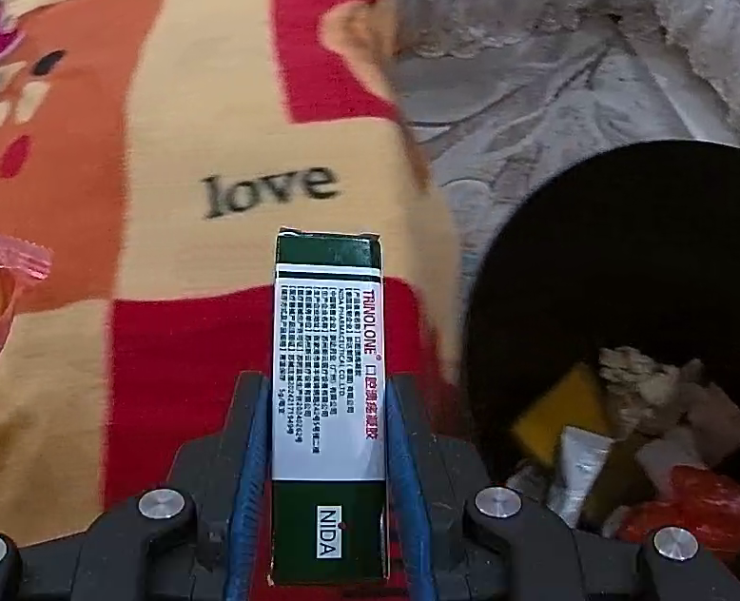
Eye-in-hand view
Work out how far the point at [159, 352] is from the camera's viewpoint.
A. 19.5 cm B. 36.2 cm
A.
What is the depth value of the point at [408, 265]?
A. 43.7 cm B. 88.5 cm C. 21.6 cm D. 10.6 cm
C.
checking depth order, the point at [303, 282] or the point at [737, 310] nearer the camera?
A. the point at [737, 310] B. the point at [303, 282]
B.
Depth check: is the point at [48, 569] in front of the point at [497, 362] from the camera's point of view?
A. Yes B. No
A.
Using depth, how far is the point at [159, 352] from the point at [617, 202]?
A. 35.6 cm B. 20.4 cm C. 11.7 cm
B.
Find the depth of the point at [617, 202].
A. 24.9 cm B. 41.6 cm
A.
